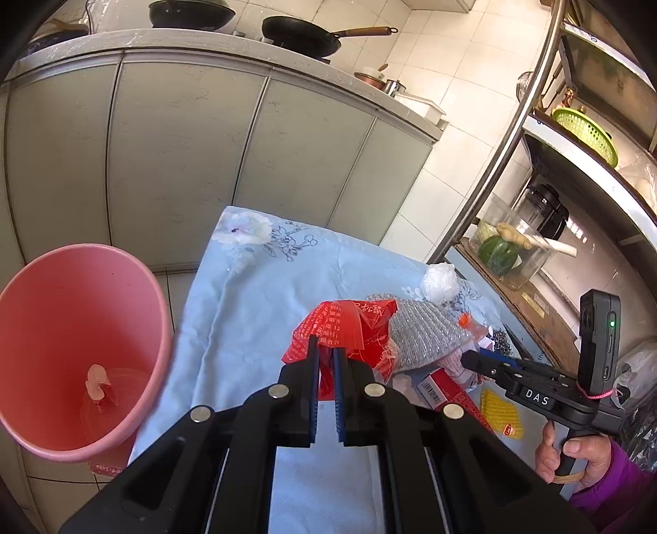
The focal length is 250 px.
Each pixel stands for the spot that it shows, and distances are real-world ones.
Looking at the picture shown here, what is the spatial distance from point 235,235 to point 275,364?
0.175 meters

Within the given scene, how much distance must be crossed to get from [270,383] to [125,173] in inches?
25.99

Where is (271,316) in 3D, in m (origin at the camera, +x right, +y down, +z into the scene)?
(-0.054, 0.037, 0.244)

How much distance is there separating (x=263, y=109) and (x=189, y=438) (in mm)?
717

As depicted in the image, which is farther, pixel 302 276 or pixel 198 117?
pixel 198 117

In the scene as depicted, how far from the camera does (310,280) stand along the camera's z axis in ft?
1.004

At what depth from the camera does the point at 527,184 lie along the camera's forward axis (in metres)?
0.604

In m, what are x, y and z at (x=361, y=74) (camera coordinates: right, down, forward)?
(0.174, -1.025, 0.956)

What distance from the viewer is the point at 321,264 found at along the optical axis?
0.338 metres

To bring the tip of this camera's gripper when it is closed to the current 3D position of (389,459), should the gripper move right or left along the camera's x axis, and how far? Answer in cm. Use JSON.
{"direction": "right", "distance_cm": 1.6}

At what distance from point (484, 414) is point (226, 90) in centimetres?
80.2

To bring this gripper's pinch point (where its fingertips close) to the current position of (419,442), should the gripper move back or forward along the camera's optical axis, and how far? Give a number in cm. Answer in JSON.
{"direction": "back", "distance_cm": 7.5}

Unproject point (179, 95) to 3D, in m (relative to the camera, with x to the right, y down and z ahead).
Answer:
(-0.353, -0.441, 0.408)

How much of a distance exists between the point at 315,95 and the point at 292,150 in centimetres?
18.9

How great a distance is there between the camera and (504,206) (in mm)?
452

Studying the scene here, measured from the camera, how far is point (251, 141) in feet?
1.990

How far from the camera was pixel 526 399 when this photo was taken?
12.5cm

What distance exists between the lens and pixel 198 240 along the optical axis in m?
0.744

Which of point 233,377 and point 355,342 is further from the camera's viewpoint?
point 233,377

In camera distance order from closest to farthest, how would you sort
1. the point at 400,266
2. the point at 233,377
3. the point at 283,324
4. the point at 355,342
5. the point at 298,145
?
the point at 355,342
the point at 233,377
the point at 283,324
the point at 400,266
the point at 298,145

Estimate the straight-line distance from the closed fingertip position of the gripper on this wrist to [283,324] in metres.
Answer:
0.120

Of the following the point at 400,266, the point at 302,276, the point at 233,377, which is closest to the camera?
the point at 233,377

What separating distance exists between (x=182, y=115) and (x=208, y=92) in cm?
8.6

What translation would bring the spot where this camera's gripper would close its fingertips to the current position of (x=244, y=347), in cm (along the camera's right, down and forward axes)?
(-7.1, 2.5, 7.5)

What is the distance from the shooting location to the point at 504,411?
0.766 feet

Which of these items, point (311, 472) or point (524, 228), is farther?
point (524, 228)

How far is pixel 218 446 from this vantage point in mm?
62
